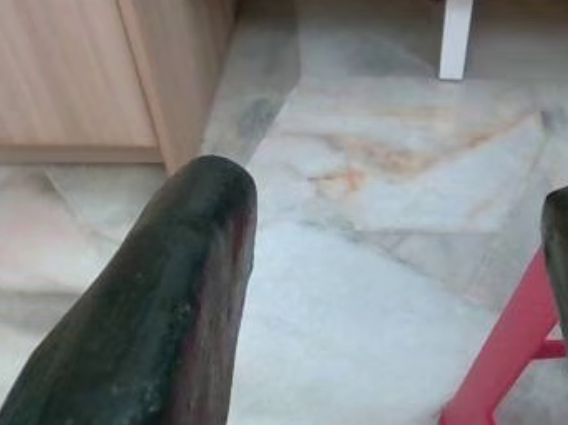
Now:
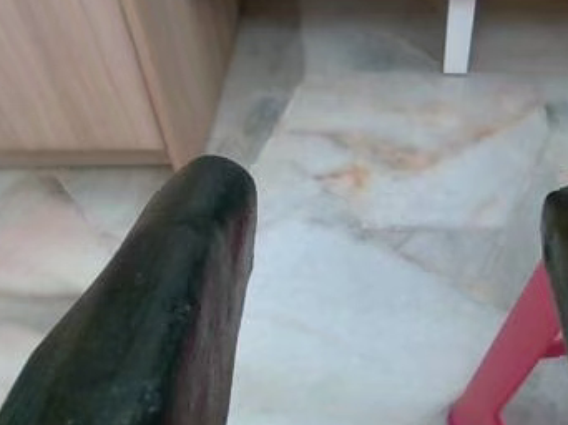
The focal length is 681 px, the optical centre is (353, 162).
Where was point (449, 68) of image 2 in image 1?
[445, 73]
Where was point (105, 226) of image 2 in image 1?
[95, 225]
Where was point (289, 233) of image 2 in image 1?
[282, 234]
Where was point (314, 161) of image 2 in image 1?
[308, 163]
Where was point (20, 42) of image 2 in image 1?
[13, 33]
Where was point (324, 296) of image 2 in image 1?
[315, 297]
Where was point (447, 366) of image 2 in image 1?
[439, 369]
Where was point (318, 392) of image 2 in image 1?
[307, 394]
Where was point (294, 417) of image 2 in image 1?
[283, 419]
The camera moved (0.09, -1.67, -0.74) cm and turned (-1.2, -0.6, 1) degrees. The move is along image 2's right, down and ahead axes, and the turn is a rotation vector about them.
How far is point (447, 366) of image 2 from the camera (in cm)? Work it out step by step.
In image 1: (439, 369)
Lens distortion: small
With the camera's turn undone = (439, 369) rotated by (1.2, 0.6, -1) degrees = (449, 352)
Disparity in y = 352 - 366 = -14 px
Pixels from centre = 352 - 162 = 190 px
Depth = (focal length * move down - pixels from centre * move ahead) / disparity = (681 * (-1.67) - 190 * (-0.74)) / (-14) = (-1137.27 - (-140.6)) / (-14) = -996.67 / (-14) = 71.2 cm
